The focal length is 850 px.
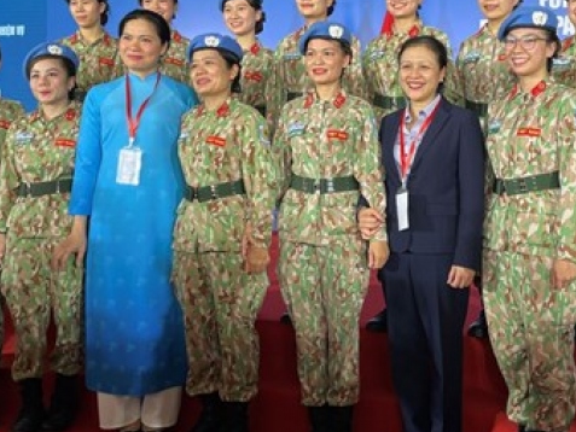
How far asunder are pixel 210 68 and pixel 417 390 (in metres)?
1.52

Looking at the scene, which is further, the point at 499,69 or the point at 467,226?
the point at 499,69

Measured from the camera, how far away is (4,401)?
425 centimetres

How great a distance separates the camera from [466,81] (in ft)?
13.2

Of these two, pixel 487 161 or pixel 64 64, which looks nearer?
pixel 487 161

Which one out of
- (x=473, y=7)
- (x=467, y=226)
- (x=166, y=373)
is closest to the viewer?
(x=467, y=226)

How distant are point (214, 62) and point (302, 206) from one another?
2.35 ft

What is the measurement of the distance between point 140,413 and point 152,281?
1.83 feet

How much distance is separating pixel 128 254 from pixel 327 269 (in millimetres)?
866

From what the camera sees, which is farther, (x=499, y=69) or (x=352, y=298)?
(x=499, y=69)

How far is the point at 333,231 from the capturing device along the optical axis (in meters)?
3.23

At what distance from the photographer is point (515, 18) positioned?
302 cm

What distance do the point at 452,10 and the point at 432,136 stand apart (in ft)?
11.7

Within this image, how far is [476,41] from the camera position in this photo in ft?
13.1

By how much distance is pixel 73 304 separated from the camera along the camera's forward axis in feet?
12.4

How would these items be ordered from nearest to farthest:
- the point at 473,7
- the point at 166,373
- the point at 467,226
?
1. the point at 467,226
2. the point at 166,373
3. the point at 473,7

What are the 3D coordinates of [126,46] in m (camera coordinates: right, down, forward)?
(-0.68, -0.71, 3.62)

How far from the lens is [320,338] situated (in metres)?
3.28

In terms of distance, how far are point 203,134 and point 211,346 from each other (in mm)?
859

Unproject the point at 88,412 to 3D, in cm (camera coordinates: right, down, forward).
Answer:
(-90, 89, 399)

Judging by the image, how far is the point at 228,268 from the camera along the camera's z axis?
3406 millimetres

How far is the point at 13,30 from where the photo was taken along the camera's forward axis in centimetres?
806

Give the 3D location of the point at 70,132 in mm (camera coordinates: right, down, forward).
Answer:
(-953, -372, 3840)
